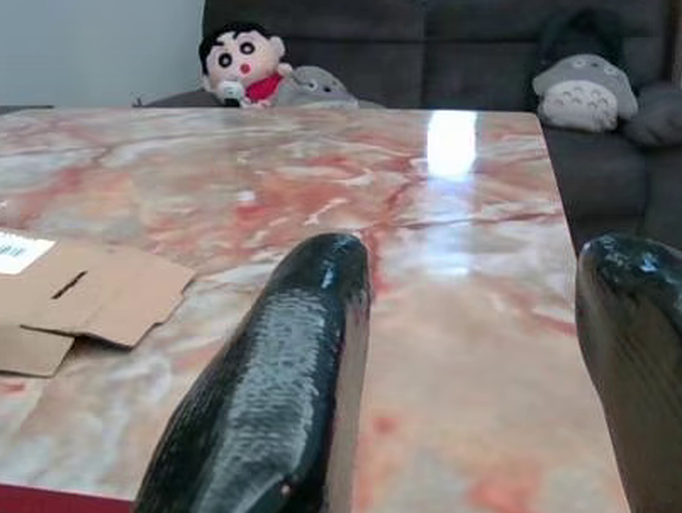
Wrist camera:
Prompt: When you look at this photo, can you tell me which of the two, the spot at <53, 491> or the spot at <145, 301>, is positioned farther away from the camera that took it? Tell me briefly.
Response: I'd go with the spot at <145, 301>.

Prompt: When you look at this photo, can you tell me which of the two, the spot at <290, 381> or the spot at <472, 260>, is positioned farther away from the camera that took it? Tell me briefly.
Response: I'd go with the spot at <472, 260>.

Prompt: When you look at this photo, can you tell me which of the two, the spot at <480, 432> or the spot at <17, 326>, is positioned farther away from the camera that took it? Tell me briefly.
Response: I'd go with the spot at <17, 326>.

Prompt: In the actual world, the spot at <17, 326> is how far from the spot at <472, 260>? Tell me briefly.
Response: Approximately 28.9 cm.

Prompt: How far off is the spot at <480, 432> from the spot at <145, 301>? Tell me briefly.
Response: roughly 22.3 cm

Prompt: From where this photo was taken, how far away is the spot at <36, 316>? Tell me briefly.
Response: It's 38.7 cm away.

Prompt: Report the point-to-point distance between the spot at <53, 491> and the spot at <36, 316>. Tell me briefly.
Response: 14.2 cm or so.

